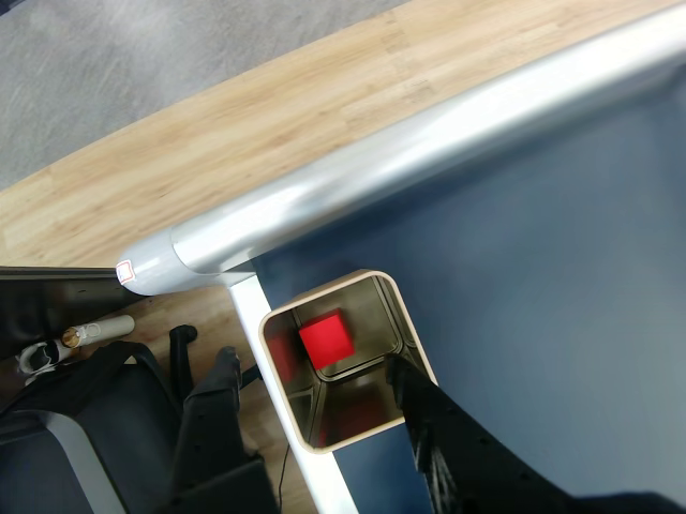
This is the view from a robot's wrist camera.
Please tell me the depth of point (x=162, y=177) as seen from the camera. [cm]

90.0

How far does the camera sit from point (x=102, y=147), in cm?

90.9

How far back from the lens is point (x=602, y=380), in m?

0.219

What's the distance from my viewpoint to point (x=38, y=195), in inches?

36.7

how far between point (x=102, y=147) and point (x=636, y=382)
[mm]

1363

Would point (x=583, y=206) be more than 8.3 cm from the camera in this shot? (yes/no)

Yes.

